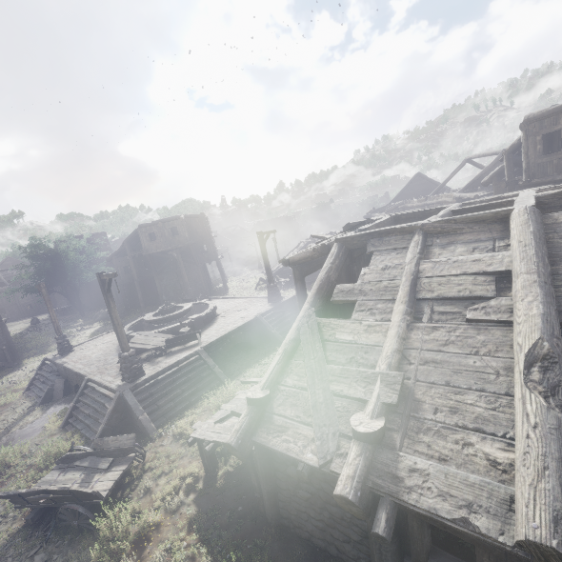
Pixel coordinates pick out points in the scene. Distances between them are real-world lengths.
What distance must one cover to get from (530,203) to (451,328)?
373 cm

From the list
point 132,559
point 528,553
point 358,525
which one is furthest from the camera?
point 132,559

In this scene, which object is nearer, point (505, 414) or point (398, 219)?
point (505, 414)

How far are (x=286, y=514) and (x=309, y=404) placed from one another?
9.59 feet

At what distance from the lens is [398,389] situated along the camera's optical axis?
5.25 m

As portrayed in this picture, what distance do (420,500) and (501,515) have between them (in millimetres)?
866

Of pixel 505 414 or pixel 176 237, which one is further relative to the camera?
pixel 176 237

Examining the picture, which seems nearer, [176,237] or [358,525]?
[358,525]

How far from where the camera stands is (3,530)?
866 cm

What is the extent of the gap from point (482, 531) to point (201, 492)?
7.17m

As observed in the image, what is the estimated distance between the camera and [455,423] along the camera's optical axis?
4.61 meters

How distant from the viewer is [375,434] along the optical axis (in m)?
4.86

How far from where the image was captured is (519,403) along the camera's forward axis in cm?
423

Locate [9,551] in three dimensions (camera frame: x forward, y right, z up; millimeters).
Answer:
(7958, -7137, -7070)

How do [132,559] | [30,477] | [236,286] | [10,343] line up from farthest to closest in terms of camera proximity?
[236,286]
[10,343]
[30,477]
[132,559]

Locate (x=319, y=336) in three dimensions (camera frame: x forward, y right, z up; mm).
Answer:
(7092, 876, -1281)

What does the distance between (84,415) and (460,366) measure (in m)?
14.7

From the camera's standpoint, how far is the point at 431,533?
20.8ft

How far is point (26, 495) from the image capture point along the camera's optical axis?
27.6 ft

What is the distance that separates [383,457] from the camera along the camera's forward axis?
471 centimetres

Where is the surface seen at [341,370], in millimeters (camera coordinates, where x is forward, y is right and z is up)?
(6191, 1200, -1780)

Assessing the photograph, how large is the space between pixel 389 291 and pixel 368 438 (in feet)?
11.2

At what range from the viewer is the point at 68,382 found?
680 inches
